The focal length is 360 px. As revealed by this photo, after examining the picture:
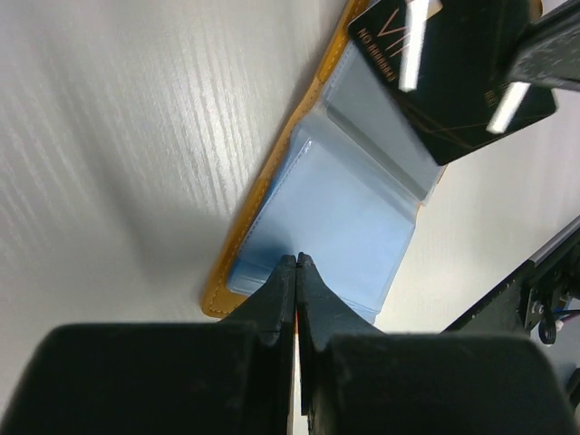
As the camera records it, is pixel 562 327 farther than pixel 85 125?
Yes

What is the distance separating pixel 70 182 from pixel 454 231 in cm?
22.2

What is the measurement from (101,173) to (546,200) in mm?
360

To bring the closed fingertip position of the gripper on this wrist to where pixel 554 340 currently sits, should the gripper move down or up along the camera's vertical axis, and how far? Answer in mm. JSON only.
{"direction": "down", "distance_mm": 121}

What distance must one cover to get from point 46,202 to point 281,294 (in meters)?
0.073

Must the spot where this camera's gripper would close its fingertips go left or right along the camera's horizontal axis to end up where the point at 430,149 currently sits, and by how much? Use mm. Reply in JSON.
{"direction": "right", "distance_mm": 65}

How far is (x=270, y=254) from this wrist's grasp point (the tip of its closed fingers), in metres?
0.013

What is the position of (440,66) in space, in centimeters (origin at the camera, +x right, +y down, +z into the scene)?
(5.9, -6.1, 14.2)

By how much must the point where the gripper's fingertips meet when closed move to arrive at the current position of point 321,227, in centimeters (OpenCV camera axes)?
(1.1, -1.5, 0.4)

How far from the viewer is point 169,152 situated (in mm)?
117

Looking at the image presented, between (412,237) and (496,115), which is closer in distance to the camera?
(496,115)

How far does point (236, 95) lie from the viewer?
124mm

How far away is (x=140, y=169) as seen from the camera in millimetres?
113

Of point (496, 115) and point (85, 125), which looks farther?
point (496, 115)

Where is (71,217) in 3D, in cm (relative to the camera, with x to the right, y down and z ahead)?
(-6.7, 0.0, 10.6)

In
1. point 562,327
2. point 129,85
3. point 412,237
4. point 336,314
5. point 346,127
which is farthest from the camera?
point 562,327

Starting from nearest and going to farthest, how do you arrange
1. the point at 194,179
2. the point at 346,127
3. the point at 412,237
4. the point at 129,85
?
1. the point at 129,85
2. the point at 194,179
3. the point at 346,127
4. the point at 412,237

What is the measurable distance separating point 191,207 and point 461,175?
0.174 meters

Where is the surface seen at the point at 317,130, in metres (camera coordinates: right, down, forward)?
(0.009, -0.034, 0.140)

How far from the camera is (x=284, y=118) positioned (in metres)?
0.138

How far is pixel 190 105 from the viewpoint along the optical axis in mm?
116

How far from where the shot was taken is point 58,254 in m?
0.107

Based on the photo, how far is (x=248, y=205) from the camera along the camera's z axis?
0.454 feet

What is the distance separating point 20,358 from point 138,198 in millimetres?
61

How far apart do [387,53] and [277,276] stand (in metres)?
0.098

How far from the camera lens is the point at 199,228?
131 millimetres

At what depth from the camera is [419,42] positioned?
0.136 metres
